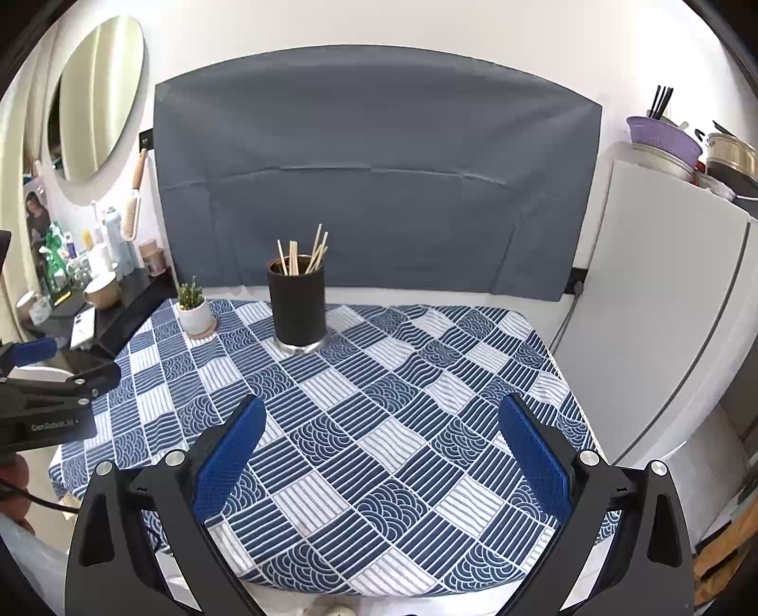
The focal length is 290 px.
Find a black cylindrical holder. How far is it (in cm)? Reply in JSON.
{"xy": [297, 306], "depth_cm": 49.9}
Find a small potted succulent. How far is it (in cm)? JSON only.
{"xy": [192, 308], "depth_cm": 53.2}
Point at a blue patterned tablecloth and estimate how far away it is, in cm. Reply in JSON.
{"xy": [379, 403], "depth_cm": 46.0}
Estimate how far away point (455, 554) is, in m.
0.25
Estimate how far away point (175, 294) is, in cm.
72.6
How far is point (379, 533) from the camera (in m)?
0.28
